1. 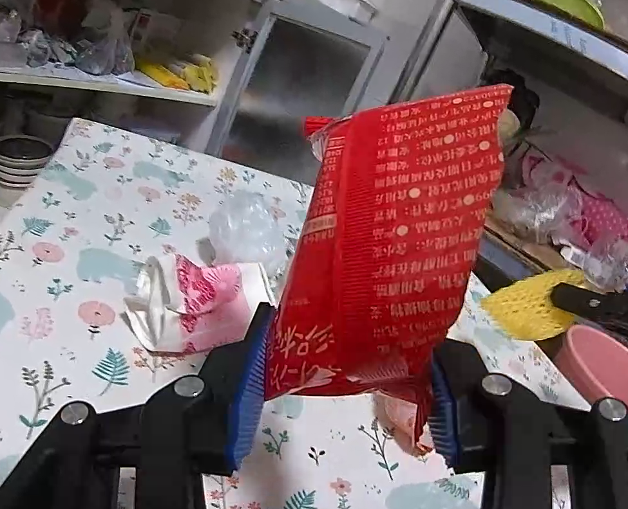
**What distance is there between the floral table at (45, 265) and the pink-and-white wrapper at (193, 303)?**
4.0 in.

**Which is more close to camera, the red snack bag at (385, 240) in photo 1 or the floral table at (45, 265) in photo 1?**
The red snack bag.

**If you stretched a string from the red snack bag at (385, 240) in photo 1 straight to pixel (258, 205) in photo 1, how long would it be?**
8.0 in.

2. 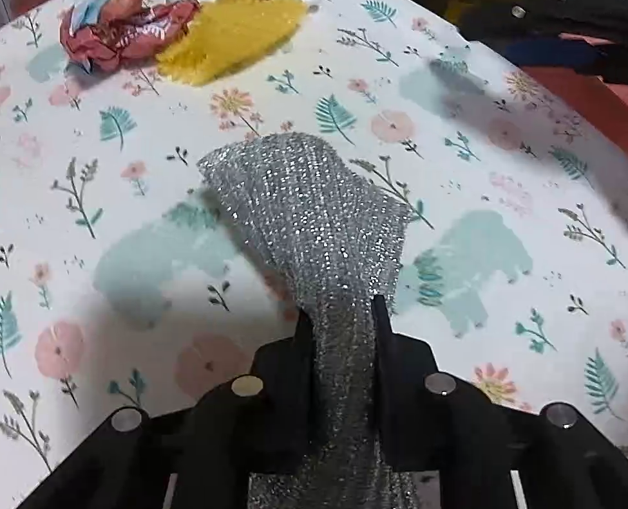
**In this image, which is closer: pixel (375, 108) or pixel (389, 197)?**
Pixel (389, 197).

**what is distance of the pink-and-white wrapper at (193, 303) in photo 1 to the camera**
8.4 in.

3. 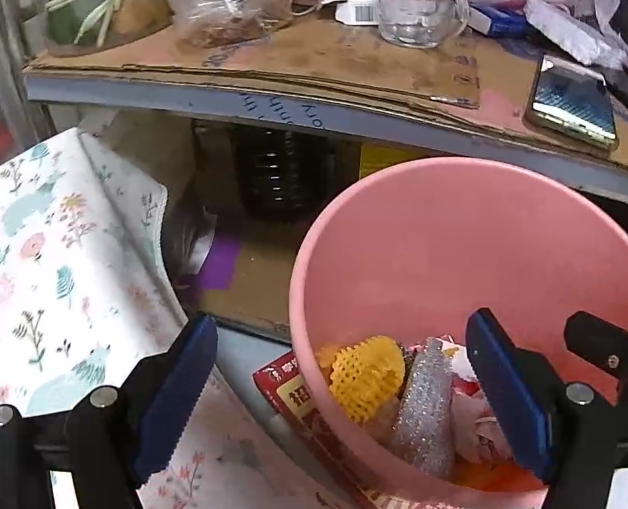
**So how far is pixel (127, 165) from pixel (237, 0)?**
7.4 in.

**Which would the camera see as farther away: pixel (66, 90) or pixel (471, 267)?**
Pixel (66, 90).

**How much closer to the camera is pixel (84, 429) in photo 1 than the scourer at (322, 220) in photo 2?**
2.6 in.

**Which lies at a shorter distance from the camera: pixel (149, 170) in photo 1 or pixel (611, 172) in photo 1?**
Pixel (149, 170) in photo 1.

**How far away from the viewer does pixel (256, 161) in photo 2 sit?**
5.6 in.

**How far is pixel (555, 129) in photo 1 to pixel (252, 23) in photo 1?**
32.0 in.

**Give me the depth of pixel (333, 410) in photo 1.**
8.7 in.

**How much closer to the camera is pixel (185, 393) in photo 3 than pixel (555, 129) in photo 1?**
28.2 in.

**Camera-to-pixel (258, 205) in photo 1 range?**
11.2 in.

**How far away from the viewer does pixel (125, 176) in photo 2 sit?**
6.0 in.

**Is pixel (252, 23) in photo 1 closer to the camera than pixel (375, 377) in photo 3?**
No.

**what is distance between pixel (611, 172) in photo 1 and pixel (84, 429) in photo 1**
40.6 in.

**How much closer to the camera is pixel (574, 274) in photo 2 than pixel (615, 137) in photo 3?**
2.9 in.

